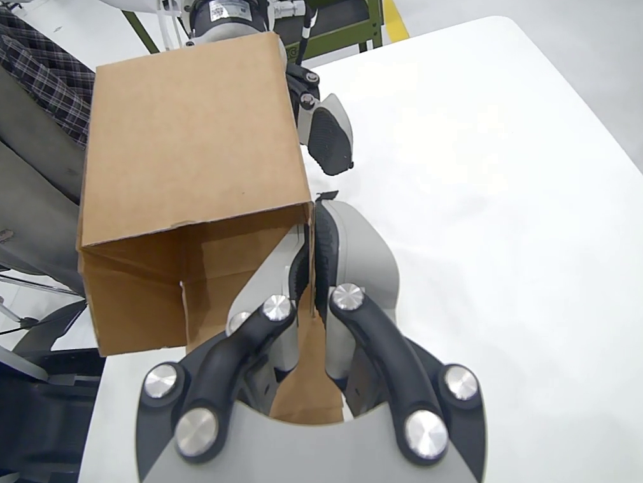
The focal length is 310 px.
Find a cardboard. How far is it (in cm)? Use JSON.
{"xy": [195, 182], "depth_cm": 11.1}
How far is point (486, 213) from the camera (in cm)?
31.0
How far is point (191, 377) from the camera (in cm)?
7.0
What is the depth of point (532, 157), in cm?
32.6
